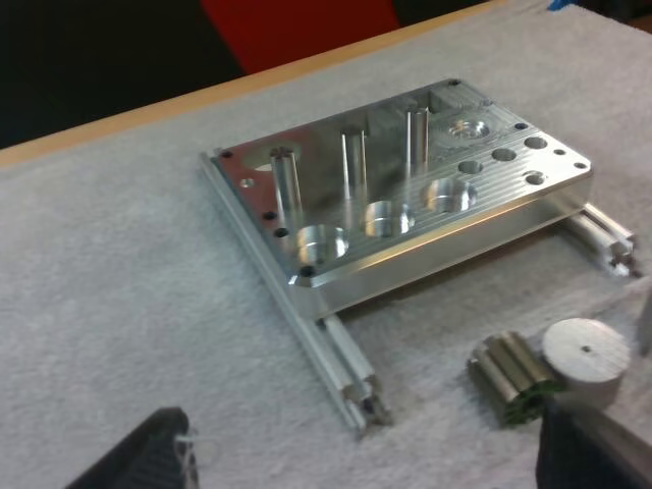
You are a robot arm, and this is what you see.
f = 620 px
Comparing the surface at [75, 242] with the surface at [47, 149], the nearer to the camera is the surface at [75, 242].
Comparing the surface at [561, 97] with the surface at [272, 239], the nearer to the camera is the surface at [272, 239].
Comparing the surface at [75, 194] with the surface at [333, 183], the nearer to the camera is the surface at [333, 183].
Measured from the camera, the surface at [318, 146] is 0.495 m away.
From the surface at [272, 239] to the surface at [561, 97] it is 0.382 m.
